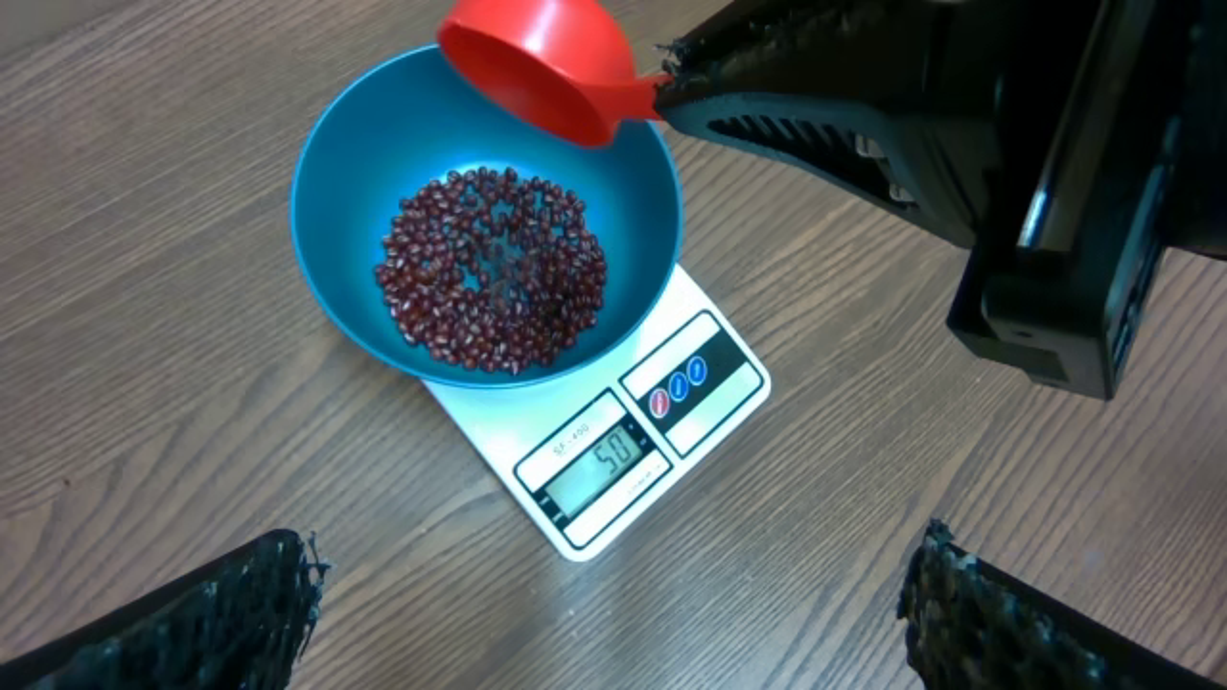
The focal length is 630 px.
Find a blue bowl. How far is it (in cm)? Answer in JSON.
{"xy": [411, 127], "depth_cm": 30.7}
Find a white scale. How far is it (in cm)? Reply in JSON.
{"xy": [589, 439], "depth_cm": 32.7}
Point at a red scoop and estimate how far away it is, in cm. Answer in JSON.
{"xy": [539, 50], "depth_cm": 17.3}
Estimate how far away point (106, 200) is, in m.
0.35
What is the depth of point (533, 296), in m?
0.32
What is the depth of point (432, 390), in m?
0.32
